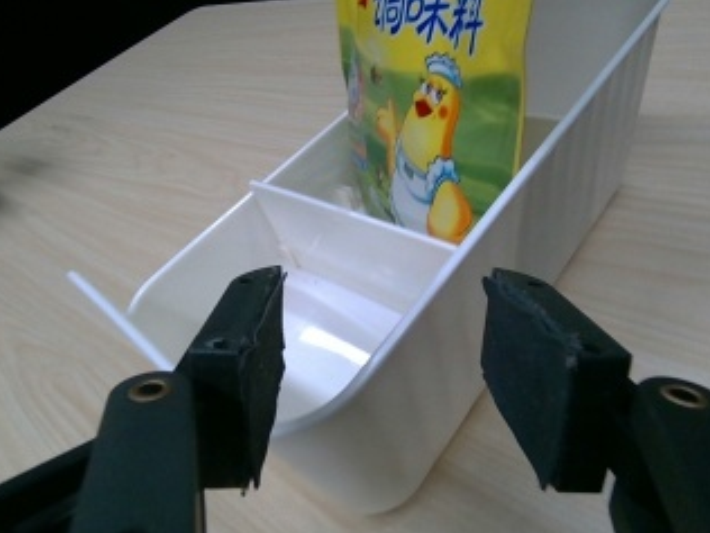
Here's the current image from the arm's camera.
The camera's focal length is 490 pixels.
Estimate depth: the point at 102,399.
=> Approx. 9.7 inches
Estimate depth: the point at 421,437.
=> Approx. 6.2 inches
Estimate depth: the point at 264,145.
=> Approx. 15.3 inches
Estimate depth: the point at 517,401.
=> Approx. 3.4 inches
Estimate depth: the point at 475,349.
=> Approx. 6.5 inches
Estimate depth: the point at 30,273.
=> Approx. 13.9 inches
